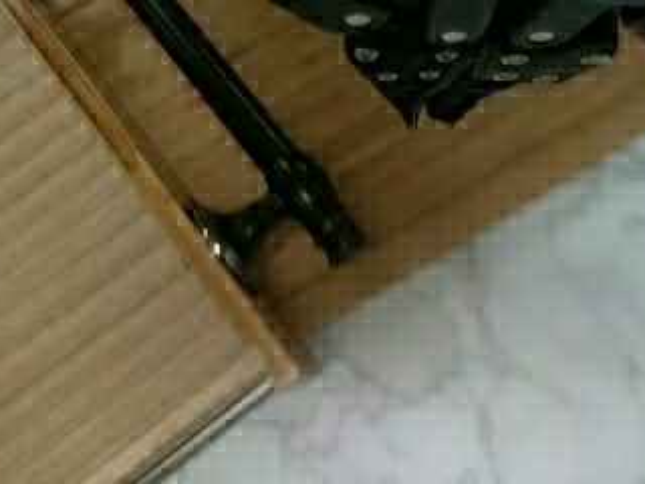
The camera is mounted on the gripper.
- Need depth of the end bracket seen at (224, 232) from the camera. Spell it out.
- twenty-nine centimetres
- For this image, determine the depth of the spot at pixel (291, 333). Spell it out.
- thirty-four centimetres
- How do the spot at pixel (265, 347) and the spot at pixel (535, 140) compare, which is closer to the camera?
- the spot at pixel (265, 347)
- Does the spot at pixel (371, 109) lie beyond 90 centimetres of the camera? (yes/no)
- no
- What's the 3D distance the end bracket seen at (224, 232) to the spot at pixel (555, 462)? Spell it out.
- twenty-one centimetres
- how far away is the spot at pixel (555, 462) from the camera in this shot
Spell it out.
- thirty-three centimetres
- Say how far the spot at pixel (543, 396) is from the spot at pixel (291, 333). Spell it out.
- fourteen centimetres
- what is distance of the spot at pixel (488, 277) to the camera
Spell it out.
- thirty-six centimetres
